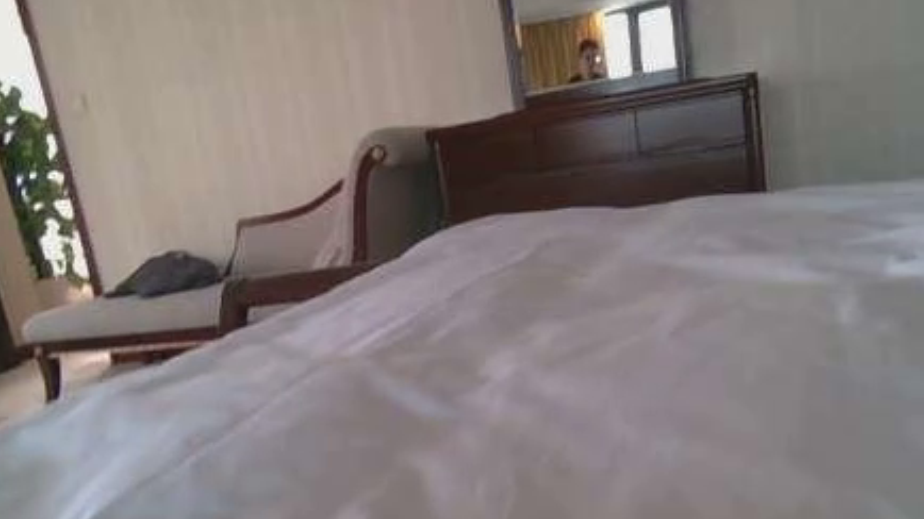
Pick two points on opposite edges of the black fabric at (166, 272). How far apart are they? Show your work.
True size ≈ 44.0 cm
Edges: (119, 283), (213, 263)
Size in pixels = √((213 - 119)² + (283 - 263)²) = 96 px
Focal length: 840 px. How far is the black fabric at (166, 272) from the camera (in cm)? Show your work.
Depth = focal length · true size / size in pixels = 840 · 44.0 / 96 = 385.0 cm
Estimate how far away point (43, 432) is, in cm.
56.0
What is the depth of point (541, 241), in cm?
107.2
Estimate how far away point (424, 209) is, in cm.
327.8
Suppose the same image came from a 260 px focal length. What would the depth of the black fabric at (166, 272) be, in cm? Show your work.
Depth = focal length · true size / size in pixels = 260 · 44.0 / 96 = 119.2 cm
